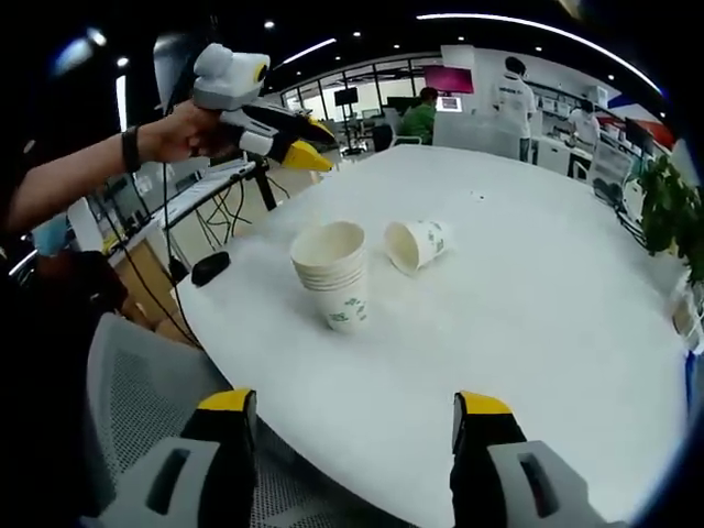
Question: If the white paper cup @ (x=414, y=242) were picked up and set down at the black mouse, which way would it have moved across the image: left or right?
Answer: Left

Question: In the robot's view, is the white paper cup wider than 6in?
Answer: Nope

